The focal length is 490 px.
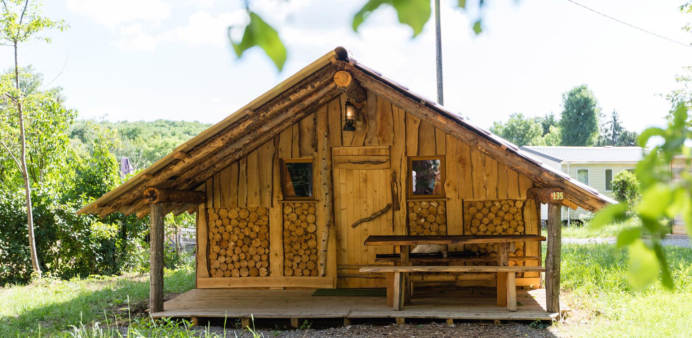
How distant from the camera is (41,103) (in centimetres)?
1034

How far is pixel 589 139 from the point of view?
40.6 m

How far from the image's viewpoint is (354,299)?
695cm

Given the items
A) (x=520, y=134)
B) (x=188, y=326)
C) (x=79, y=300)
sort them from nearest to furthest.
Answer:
(x=188, y=326)
(x=79, y=300)
(x=520, y=134)

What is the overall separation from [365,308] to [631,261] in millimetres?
6007

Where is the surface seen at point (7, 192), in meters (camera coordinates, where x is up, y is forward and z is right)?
(-0.47, 9.80, -6.78)

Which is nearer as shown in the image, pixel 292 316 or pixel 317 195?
pixel 292 316

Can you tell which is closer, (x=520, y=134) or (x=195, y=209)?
(x=195, y=209)

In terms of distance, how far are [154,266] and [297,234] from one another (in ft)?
7.45

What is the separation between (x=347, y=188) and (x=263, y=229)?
4.99 ft

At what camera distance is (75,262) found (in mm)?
10570

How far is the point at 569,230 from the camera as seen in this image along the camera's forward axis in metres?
16.7

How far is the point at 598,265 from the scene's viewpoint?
28.4ft

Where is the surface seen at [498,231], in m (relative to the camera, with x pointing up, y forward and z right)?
(-0.95, 7.42, 2.32)

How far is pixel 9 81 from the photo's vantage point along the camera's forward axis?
9.74m

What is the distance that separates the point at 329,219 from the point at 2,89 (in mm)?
6977

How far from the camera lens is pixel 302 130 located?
25.7 feet

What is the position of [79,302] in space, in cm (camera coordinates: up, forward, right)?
(-202, 742, -404)

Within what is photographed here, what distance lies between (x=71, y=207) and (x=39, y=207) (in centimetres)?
58

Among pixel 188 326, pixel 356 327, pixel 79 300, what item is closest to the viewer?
pixel 188 326

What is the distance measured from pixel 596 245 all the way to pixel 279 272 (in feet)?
26.2

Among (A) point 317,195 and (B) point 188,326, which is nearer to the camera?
(B) point 188,326

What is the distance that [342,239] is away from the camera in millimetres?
7738
